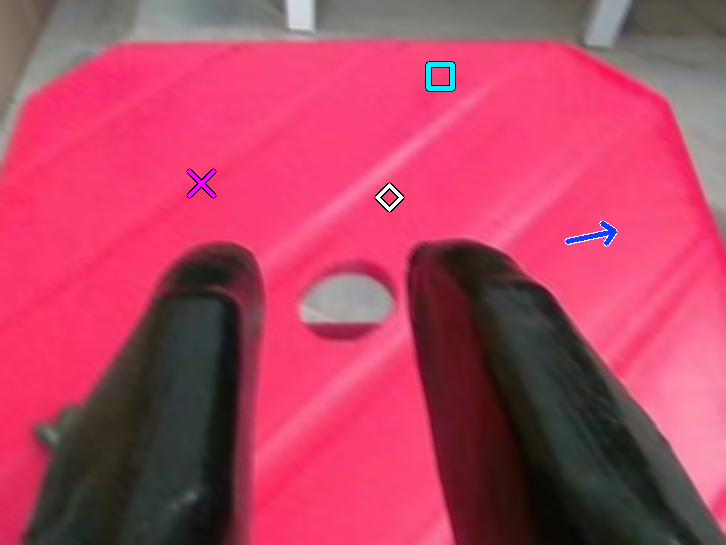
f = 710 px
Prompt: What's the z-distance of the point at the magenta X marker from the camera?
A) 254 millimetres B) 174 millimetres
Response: A

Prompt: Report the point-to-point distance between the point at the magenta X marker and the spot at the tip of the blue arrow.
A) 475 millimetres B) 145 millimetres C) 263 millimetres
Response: B

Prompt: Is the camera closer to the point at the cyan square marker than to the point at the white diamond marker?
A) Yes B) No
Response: B

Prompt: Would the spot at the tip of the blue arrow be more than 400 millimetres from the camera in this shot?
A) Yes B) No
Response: B

